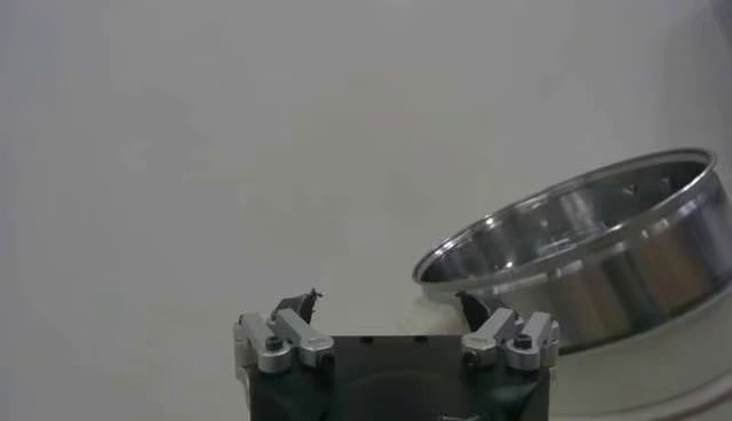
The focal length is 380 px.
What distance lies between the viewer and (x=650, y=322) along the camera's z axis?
0.810 ft

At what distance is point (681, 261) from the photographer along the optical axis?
244mm

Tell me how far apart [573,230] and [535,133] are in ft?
0.84

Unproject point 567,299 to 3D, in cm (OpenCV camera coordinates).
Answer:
(13.5, 5.9, 25.3)

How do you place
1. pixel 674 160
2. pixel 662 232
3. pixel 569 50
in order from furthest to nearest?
pixel 569 50 > pixel 674 160 > pixel 662 232

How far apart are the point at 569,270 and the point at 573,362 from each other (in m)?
0.07

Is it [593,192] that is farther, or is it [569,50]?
[569,50]

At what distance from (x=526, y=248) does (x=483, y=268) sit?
0.211ft

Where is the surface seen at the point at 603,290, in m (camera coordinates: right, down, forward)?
(0.155, 0.051, 0.246)

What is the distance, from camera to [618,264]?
242mm

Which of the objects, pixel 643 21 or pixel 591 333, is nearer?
pixel 591 333

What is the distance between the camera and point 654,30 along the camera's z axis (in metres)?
0.73

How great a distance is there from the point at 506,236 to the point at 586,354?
10.14 inches

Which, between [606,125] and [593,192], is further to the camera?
[606,125]

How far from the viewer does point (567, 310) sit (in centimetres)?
25.5

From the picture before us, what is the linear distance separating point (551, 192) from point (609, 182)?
0.213 ft

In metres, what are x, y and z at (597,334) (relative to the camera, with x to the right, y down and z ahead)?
(0.156, 0.083, 0.253)

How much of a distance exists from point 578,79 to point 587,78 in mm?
20

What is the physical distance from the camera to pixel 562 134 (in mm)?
691

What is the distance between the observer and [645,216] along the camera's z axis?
0.24m

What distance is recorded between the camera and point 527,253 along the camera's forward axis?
50.1 cm

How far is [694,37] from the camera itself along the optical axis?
0.74 m

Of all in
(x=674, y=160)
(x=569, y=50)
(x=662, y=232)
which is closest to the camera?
(x=662, y=232)
